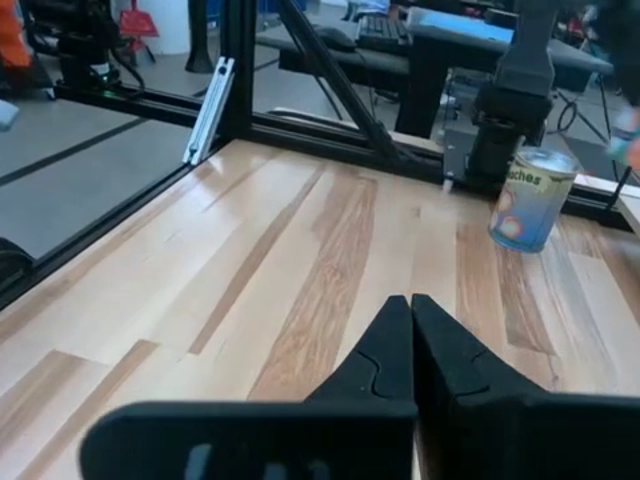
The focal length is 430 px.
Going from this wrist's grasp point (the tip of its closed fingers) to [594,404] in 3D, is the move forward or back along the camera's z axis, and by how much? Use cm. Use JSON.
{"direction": "back", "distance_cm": 7.4}

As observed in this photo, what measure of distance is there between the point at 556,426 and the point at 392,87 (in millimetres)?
1033

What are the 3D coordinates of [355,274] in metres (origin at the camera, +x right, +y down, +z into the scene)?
(0.034, 0.032, 0.404)

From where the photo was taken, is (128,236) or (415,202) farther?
(415,202)

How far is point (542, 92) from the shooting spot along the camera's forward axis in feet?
1.63

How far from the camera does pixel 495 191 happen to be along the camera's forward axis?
564 millimetres

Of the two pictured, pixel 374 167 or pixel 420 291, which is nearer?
pixel 420 291

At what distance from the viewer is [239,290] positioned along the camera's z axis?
367 millimetres

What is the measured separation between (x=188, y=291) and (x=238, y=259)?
2.31 inches

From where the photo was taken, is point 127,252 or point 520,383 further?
point 127,252

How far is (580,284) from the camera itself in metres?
0.43

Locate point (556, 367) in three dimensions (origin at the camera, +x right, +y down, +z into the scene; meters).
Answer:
(0.189, 0.102, 0.327)

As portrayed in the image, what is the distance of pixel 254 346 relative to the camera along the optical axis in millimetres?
318

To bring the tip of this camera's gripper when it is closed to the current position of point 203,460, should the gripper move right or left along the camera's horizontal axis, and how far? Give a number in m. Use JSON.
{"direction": "left", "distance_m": 0.031}

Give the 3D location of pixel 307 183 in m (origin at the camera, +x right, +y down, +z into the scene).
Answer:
(-0.014, -0.072, 0.554)

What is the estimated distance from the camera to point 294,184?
545 mm

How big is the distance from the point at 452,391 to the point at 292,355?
0.26m

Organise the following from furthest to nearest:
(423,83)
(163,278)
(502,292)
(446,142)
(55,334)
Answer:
(423,83)
(446,142)
(502,292)
(163,278)
(55,334)

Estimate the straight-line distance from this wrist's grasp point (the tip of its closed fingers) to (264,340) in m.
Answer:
0.23

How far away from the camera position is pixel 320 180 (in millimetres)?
562

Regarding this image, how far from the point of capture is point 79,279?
1.177ft

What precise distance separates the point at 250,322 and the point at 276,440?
31.0cm

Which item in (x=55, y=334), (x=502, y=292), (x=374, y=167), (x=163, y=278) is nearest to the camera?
(x=55, y=334)

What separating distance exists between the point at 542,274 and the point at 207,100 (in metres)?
0.46

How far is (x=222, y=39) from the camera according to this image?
0.57 metres

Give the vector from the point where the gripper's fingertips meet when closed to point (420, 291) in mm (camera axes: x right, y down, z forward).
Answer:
(73, 28, 284)

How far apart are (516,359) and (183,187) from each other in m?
0.39
